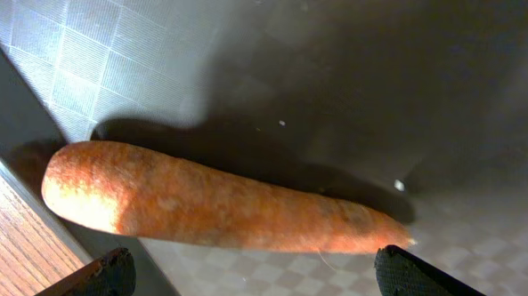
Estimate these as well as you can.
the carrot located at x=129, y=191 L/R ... left
